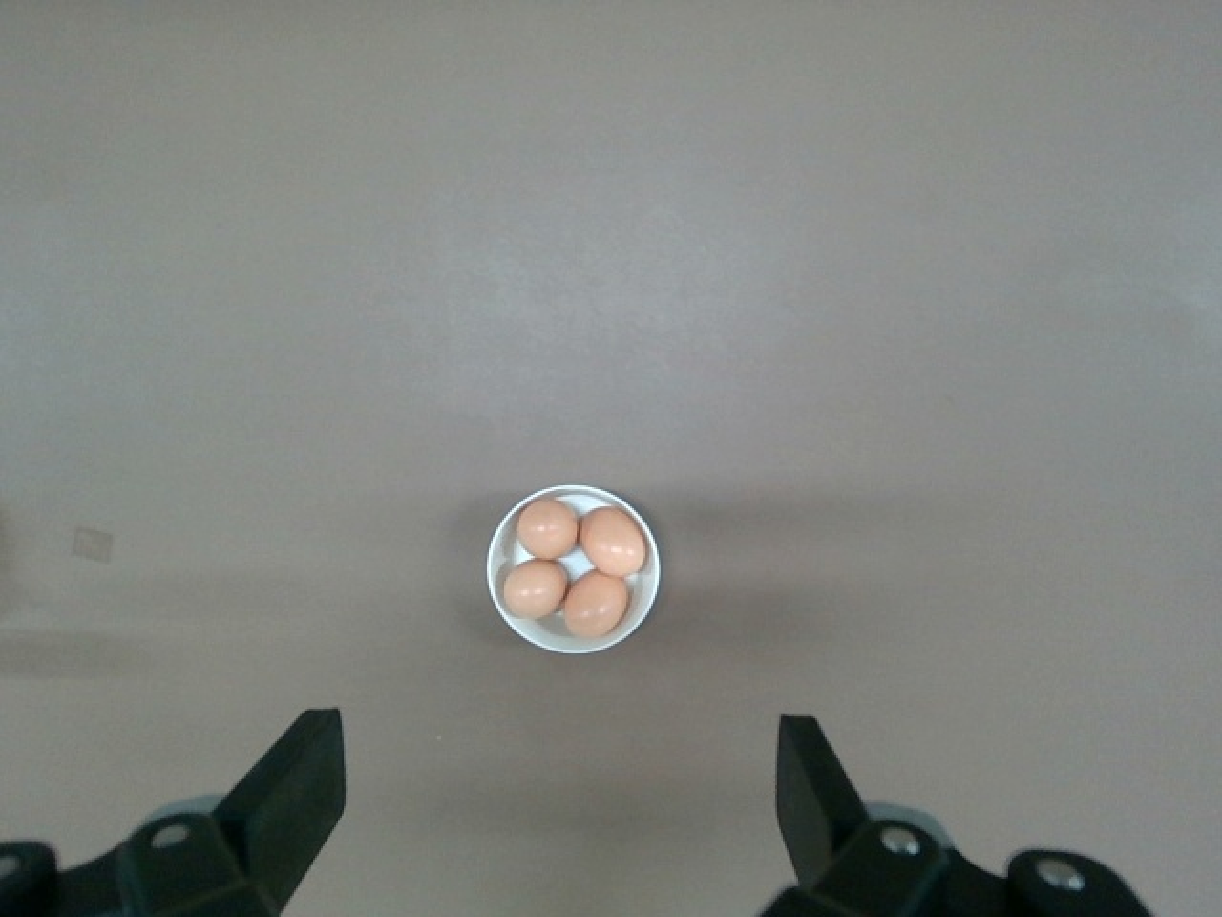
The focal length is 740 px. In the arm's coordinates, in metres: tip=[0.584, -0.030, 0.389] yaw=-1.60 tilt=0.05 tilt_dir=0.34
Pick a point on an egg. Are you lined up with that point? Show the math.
Egg: at (596, 602)
Going straight down, the gripper lands at: (604, 510)
Offset right in the picture ≈ -0.006 m
Offset up in the picture ≈ -0.062 m
Picture right, in the arm's axes = (cos(yaw), sin(yaw)) = (cos(-1.60), sin(-1.60)) = (-0.029, -1.000)
Picture up, in the arm's axes = (-sin(yaw), cos(yaw)) = (1.000, -0.029)
Move = offset right × picture right + offset up × picture up = -0.006 × (-0.029, -1.000) + (-0.062) × (1.000, -0.029) = (-0.062, 0.008) m
Target = tip + move = (0.584, -0.030) + (-0.062, 0.008) = (0.522, -0.022) m
Distance to move = √((-0.062)² + 0.008²) = 0.063 m
Lined up (within 0.02 m)? 0.063 ≥ 0.02, so no
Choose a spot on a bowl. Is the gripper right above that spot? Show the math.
Bowl: at (506, 553)
Going straight down, the gripper lands at: (604, 510)
Offset right in the picture ≈ -0.070 m
Offset up in the picture ≈ -0.031 m
Picture right, in the arm's axes = (cos(yaw), sin(yaw)) = (cos(-1.60), sin(-1.60)) = (-0.029, -1.000)
Picture up, in the arm's axes = (-sin(yaw), cos(yaw)) = (1.000, -0.029)
Move = offset right × picture right + offset up × picture up = -0.070 × (-0.029, -1.000) + (-0.031) × (1.000, -0.029) = (-0.029, 0.071) m
Target = tip + move = (0.584, -0.030) + (-0.029, 0.071) = (0.555, 0.041) m
Distance to move = √((-0.029)² + 0.071²) = 0.077 m
Lined up (within 0.02 m)? 0.077 ≥ 0.02, so no
